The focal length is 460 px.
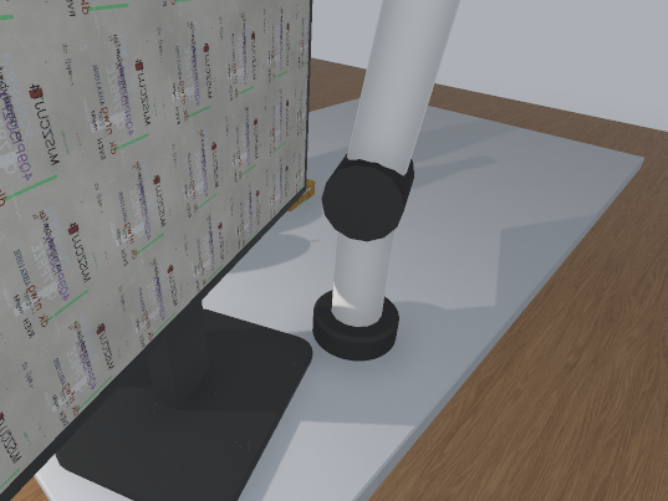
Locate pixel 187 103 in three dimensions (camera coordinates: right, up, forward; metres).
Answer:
(-0.103, 0.103, 0.322)

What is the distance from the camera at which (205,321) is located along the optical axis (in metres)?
0.53

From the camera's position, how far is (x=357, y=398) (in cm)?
46.8

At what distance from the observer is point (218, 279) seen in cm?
42.7

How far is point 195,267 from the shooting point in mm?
383

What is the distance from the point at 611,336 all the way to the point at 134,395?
1.72m

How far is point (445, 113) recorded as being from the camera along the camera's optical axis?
1.37 metres

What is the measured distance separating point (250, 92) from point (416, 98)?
0.14 m

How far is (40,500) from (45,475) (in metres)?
0.90

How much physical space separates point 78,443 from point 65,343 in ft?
0.60

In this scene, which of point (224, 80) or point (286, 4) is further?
point (286, 4)

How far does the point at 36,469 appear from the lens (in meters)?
0.26

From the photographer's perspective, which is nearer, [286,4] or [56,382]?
[56,382]

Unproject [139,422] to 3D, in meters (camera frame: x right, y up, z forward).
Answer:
(-0.176, -0.156, 0.414)

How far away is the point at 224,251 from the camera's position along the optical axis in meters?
0.43

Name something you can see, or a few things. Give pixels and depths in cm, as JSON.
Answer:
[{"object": "monitor", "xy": [100, 221], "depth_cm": 26.7}]

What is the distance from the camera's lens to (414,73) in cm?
36.3
